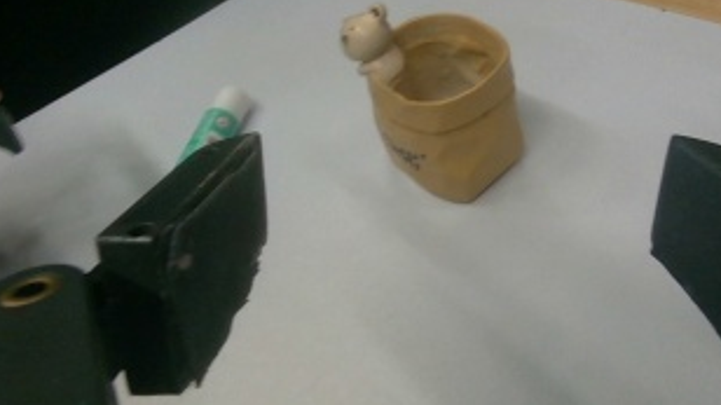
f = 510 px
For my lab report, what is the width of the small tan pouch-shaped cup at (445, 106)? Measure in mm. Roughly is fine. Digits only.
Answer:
73
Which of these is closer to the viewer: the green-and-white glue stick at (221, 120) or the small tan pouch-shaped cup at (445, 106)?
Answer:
small tan pouch-shaped cup
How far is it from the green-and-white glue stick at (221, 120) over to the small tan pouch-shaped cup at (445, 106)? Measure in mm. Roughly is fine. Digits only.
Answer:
196
